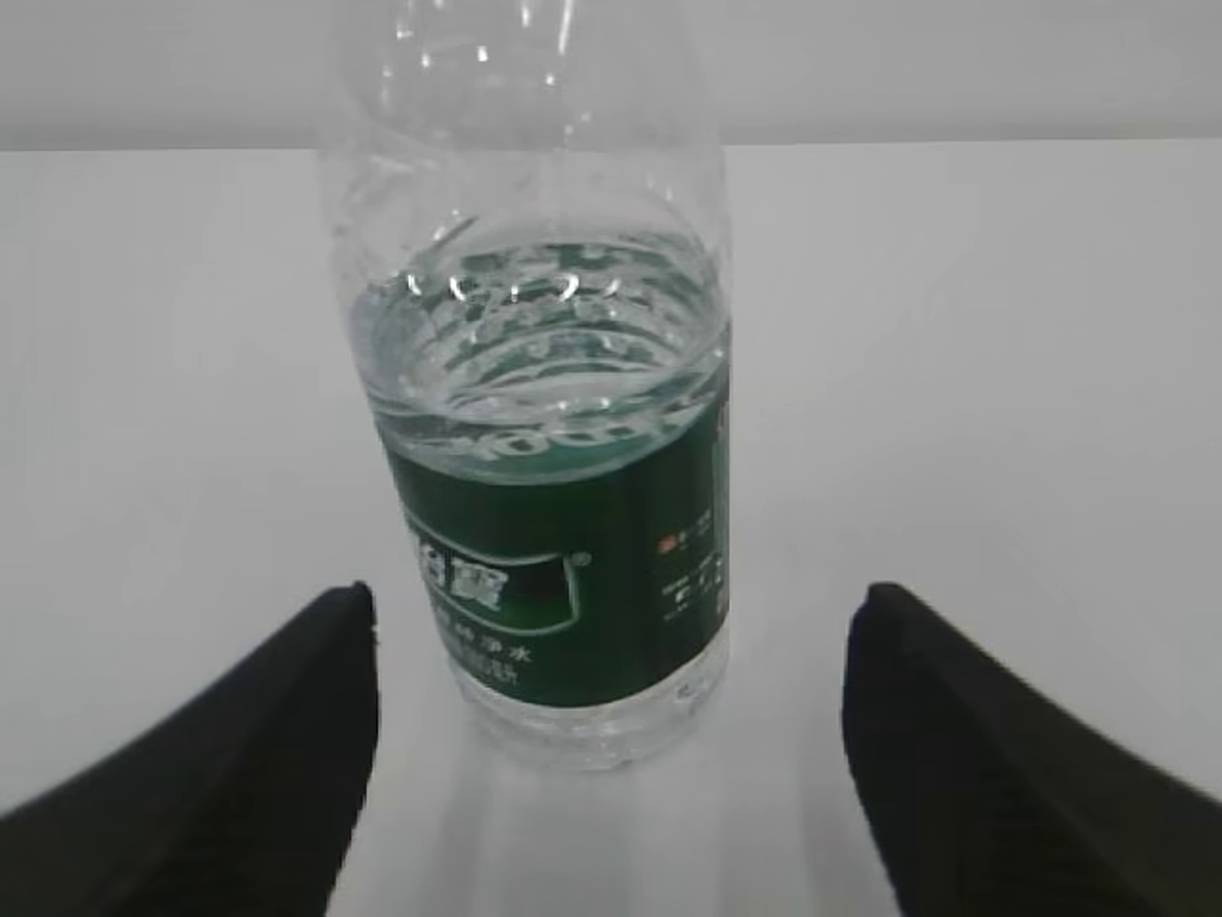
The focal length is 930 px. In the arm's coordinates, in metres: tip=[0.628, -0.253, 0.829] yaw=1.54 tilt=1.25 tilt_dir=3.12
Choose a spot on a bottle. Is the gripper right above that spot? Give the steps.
Bottle: pixel (524, 186)
Where the gripper would land: (619, 862)
Gap right in the picture ~ -0.032 m
Gap up in the picture ~ 0.284 m
Picture right, in the arm's axes = (cos(yaw), sin(yaw)) = (cos(1.54), sin(1.54)) = (0.031, 1.000)
Picture up, in the arm's axes = (-sin(yaw), cos(yaw)) = (-1.000, 0.031)
Move = gap right * picture right + gap up * picture up = -0.032 * (0.031, 1.000) + 0.284 * (-1.000, 0.031) = (-0.285, -0.023) m
Target = tip + move = (0.628, -0.253) + (-0.285, -0.023) = (0.343, -0.276) m
Distance to move = sqrt((-0.285)**2 + (-0.023)**2) = 0.286 m
Lined up (within 0.02 m)? 0.286 >= 0.02, so no
